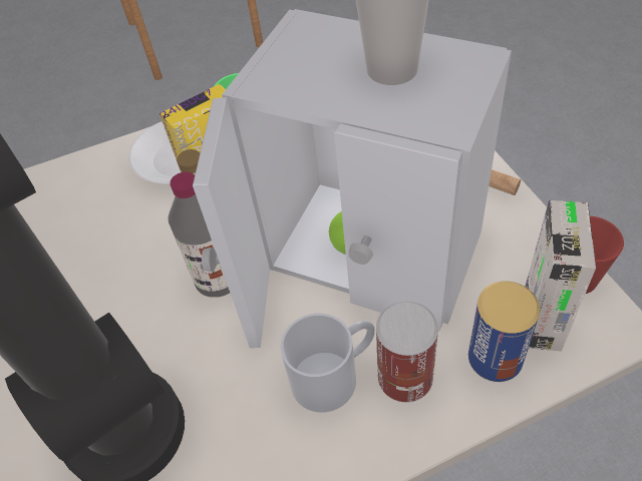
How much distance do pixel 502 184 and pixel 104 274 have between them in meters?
0.577

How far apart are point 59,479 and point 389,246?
0.452 metres

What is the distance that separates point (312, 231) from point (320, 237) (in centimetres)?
1.6

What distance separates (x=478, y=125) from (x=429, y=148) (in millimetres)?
56

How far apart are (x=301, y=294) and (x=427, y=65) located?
0.349 metres

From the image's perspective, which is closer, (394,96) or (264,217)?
(394,96)

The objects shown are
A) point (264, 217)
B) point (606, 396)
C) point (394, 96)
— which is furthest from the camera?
point (606, 396)

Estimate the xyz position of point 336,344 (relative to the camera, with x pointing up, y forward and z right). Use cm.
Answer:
(-12.4, 77.9, 1.9)

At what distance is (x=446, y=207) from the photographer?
63.3 centimetres

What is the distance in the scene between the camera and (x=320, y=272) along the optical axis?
2.868 ft

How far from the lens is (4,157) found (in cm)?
43.6

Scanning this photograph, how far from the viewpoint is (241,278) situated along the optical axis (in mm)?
717

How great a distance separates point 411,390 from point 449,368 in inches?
2.95

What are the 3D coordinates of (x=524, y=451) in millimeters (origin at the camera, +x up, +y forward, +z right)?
(-453, 1375, 435)

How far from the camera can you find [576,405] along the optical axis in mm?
1427

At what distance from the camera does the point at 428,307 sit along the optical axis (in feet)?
2.560

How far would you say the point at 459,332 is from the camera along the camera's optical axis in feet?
2.660

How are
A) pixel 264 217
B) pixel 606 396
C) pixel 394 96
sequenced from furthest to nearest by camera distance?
pixel 606 396
pixel 264 217
pixel 394 96

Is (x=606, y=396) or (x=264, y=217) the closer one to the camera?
(x=264, y=217)

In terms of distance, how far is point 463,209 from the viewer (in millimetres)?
657

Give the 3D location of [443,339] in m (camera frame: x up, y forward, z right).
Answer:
(-0.123, 0.807, 0.153)

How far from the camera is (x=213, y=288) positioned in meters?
0.860
